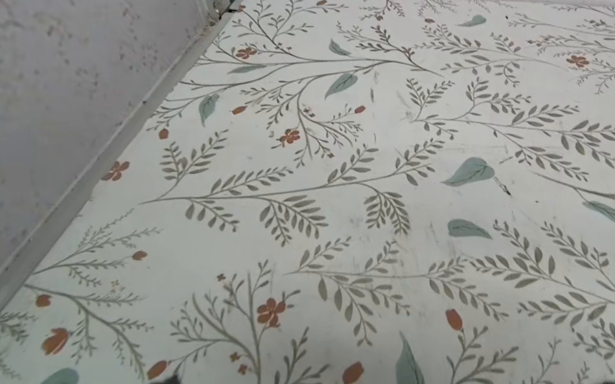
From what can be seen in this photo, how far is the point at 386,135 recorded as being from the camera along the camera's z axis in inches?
10.94

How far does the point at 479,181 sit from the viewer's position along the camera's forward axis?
24.0 cm

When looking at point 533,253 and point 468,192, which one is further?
point 468,192

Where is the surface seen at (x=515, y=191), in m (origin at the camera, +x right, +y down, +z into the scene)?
(0.118, 0.000, 0.231)

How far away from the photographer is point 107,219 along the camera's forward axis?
27.2cm

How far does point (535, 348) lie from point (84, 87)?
0.345 m

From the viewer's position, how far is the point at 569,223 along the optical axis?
0.697 ft

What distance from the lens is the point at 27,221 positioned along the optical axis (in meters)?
0.329

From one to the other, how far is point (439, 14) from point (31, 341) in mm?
345

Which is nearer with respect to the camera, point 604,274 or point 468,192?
point 604,274

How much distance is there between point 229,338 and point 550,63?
0.278 metres

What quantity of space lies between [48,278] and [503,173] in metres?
0.248

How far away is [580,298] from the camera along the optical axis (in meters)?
0.188

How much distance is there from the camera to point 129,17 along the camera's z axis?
386 millimetres

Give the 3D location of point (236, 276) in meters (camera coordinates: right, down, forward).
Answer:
(-0.033, 0.039, 0.232)

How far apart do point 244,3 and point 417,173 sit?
0.859ft

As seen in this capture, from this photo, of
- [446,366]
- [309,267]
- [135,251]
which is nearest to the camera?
[446,366]

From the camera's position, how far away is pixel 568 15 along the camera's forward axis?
33.2 centimetres

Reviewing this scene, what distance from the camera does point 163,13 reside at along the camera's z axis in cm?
41.8

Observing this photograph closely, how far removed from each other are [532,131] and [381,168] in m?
0.102

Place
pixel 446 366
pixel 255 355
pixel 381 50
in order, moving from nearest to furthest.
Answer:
pixel 446 366 → pixel 255 355 → pixel 381 50

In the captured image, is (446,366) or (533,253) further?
(533,253)

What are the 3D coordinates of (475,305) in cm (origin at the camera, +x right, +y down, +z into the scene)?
(7.9, 5.0, 19.6)
